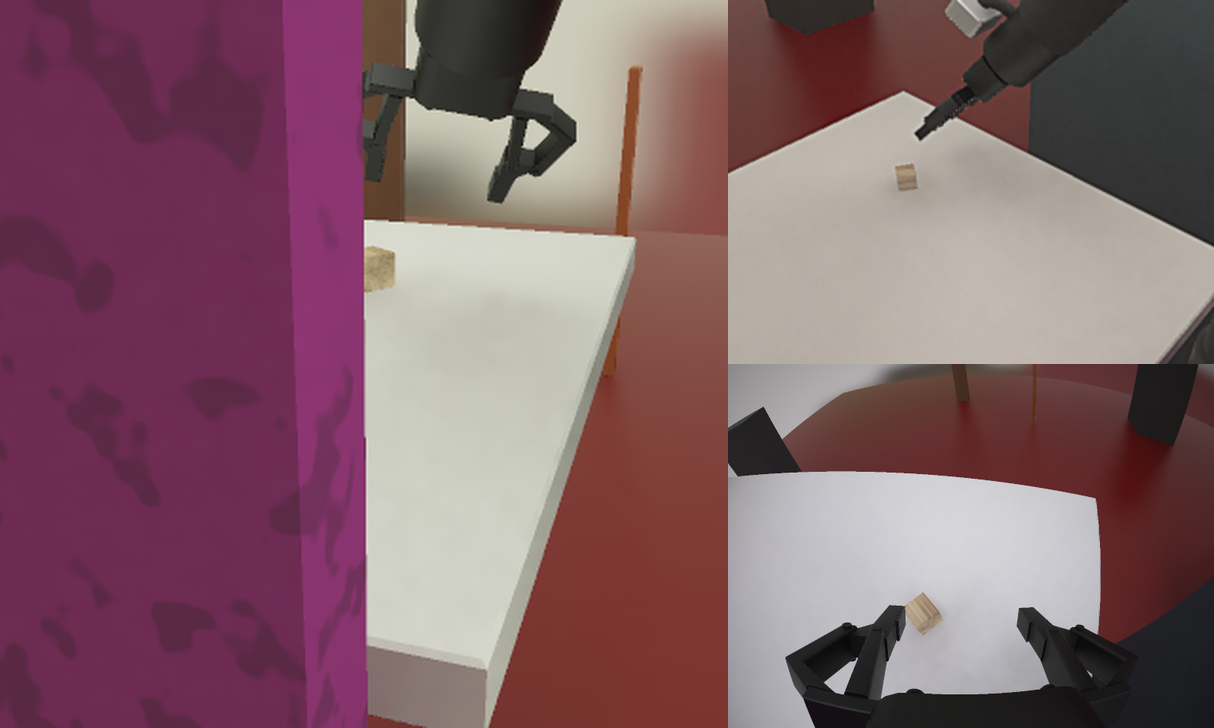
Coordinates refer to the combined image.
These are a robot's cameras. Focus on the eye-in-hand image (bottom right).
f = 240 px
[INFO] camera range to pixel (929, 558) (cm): 25.4
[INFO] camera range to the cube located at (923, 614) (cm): 19.2
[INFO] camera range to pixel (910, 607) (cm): 19.6
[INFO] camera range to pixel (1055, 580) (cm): 22.7
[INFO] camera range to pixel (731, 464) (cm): 124.3
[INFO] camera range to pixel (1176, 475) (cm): 169.9
